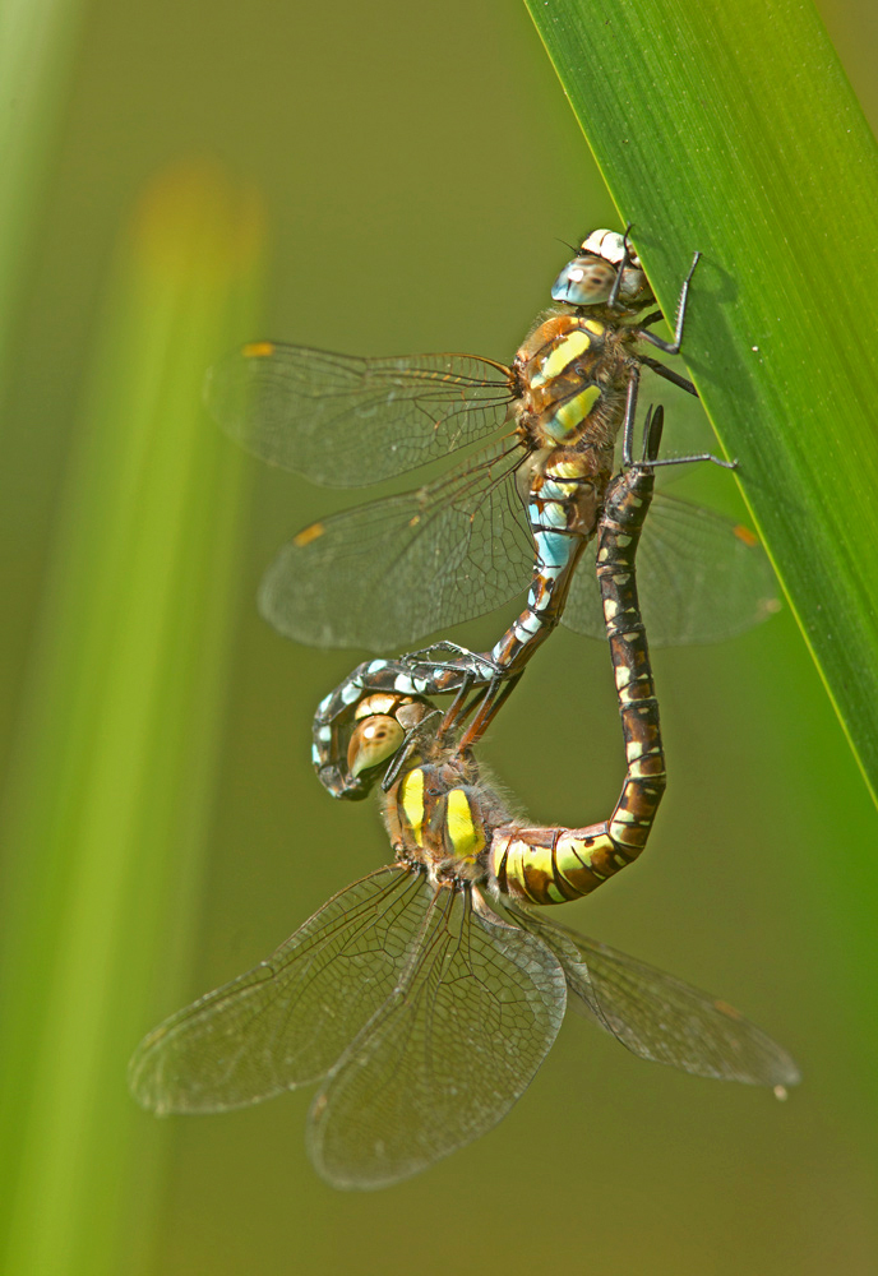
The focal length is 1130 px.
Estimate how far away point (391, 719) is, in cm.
9.9
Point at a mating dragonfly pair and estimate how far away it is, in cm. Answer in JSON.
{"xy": [468, 867], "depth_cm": 9.8}
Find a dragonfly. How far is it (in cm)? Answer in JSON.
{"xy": [451, 949], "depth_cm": 9.7}
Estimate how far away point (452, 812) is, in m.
0.098
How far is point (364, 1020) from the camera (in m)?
0.096
